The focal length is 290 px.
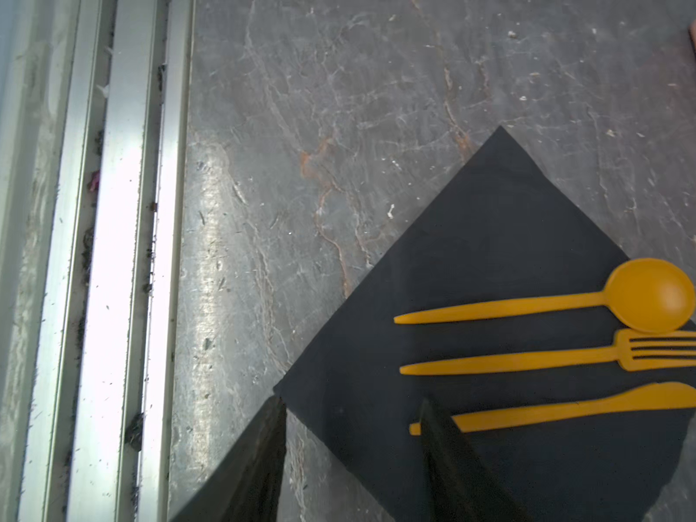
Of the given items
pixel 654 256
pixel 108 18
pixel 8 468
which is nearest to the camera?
pixel 8 468

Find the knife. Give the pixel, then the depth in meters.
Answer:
[598,406], 0.169 meters

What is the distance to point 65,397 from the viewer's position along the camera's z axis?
143mm

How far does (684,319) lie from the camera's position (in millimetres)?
168

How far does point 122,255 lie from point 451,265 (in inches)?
7.00

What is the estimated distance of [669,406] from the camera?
17.4 cm

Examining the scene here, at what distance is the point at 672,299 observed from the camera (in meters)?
0.167

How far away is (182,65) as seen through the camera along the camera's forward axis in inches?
6.66

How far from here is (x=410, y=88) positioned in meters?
0.185

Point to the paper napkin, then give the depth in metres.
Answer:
[506, 235], 0.177 metres

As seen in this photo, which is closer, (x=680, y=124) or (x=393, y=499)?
(x=393, y=499)

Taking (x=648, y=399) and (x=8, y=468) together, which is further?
(x=648, y=399)

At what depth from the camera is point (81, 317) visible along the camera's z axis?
0.149 m

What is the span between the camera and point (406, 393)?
15.9 cm

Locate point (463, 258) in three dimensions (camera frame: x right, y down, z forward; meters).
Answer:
(0.068, -0.002, 0.171)

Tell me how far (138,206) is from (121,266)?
31mm

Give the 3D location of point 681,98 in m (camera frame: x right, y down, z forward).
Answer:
(0.251, -0.115, 0.212)

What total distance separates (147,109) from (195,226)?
0.070m

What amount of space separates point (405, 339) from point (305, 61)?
0.553 feet
